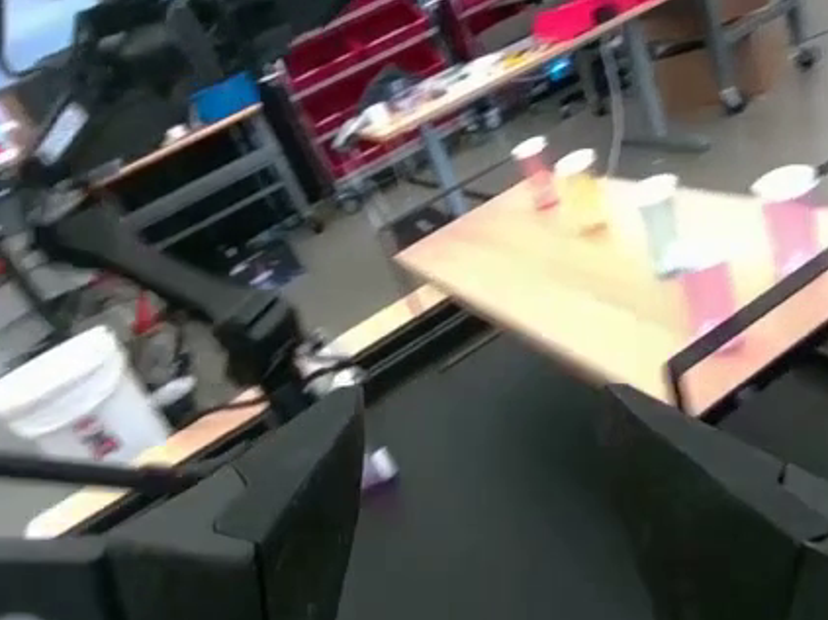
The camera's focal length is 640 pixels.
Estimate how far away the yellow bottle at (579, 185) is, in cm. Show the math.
Physical size ≈ 6.6 cm
Opposite edges: (573, 152), (587, 229)
Apparent size = √((587 − 573)² + (229 − 152)²) = 78 px
Depth = focal length × physical size ÷ apparent size = 640 × 6.6 ÷ 78 = 54.2 cm
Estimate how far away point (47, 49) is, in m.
4.039
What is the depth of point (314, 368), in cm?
72.8
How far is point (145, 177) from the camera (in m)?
3.917
